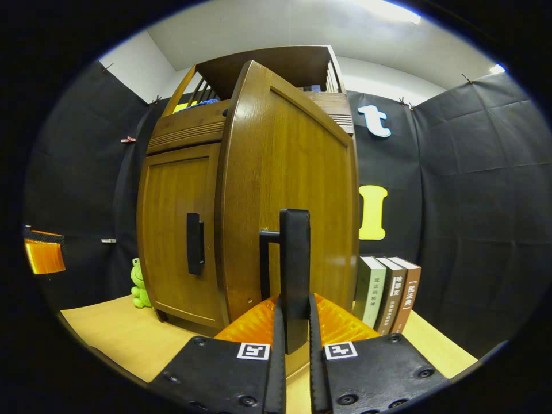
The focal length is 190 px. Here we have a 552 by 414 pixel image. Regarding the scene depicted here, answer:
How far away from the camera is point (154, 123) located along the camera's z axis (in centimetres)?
97.1

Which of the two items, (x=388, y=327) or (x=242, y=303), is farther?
(x=388, y=327)

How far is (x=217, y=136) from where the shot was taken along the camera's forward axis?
0.398 metres

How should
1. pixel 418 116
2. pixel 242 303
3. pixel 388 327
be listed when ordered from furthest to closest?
pixel 418 116 > pixel 388 327 > pixel 242 303

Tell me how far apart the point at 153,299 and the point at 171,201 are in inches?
14.26

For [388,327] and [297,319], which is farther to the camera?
[388,327]

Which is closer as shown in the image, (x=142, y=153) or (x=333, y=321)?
(x=333, y=321)

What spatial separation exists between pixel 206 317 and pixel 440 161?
135.0 cm

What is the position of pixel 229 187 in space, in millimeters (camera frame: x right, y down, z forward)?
(-35, -16, 133)

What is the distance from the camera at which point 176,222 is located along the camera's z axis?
397 mm

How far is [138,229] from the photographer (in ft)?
1.342

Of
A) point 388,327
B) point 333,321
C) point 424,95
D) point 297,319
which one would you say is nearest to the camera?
point 333,321

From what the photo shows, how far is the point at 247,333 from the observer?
7.8 centimetres

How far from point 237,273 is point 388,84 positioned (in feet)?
8.162

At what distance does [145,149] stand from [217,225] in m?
1.240

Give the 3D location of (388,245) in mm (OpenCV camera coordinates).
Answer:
(640, 252, 889)

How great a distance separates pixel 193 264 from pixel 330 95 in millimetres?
549

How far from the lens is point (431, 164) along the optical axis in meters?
0.798

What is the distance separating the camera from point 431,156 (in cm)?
79.3

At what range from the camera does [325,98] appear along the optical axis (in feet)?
1.211

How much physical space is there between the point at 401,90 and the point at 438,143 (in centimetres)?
137.2

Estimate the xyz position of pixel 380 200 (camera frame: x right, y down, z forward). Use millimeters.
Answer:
(578, -45, 902)

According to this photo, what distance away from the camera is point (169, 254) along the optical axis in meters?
0.397
